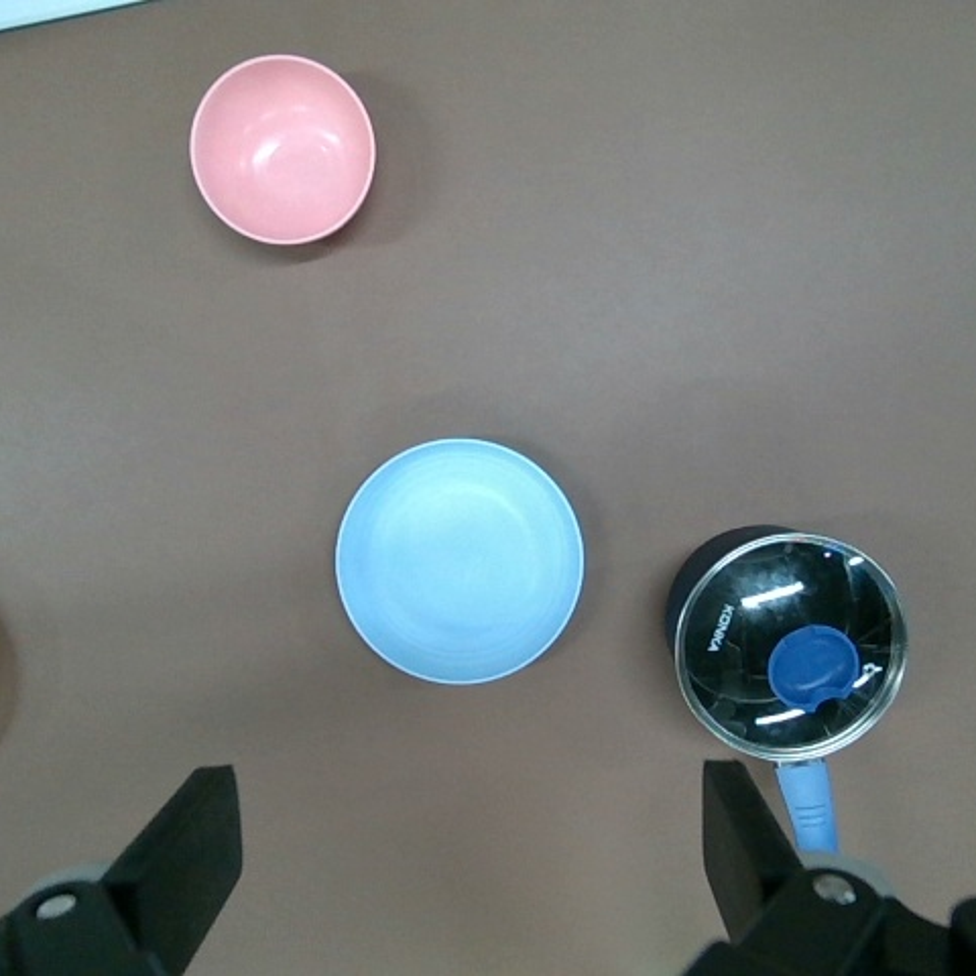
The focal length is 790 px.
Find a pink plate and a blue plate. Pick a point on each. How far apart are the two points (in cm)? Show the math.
Pink plate: pixel (281, 143), depth ~ 61.9 cm
Blue plate: pixel (458, 537), depth ~ 65.5 cm
Gap across the image ~ 34.3 cm
Depth gap = 65.5 - 61.9 = 3.6 cm
Straight-line distance = sqrt(gap across the image**2 + depth gap**2) = sqrt(34.3**2 + 3.6**2) = 34.5 cm
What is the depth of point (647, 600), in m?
0.660
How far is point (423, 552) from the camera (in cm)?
65.5
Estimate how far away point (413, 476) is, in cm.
64.6
